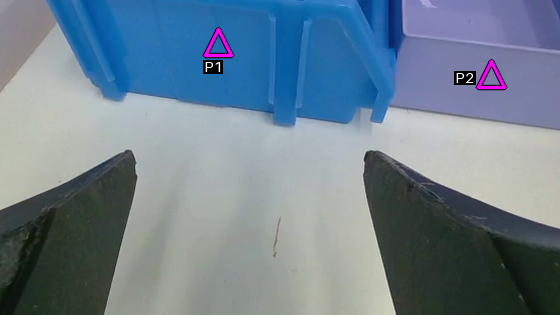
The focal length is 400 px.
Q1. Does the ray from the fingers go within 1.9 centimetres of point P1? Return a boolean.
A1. False

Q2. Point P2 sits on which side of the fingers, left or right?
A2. For point P2, it's right.

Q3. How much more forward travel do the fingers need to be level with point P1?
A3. I'd say 10.6 centimetres.

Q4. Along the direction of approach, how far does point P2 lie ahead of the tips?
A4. Close to 10.0 centimetres.

